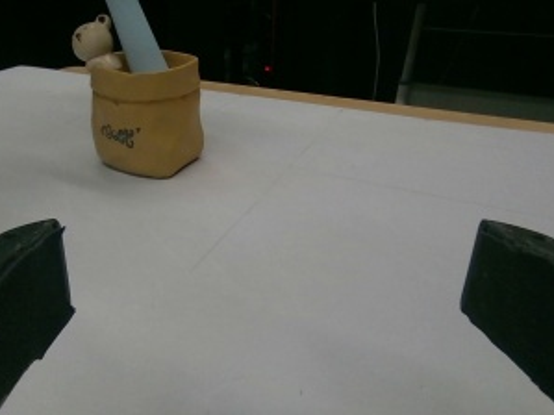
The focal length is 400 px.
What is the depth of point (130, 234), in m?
0.242
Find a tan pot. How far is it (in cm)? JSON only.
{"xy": [149, 134], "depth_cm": 27.8}
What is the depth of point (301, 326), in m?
0.179
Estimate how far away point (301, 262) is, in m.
0.216
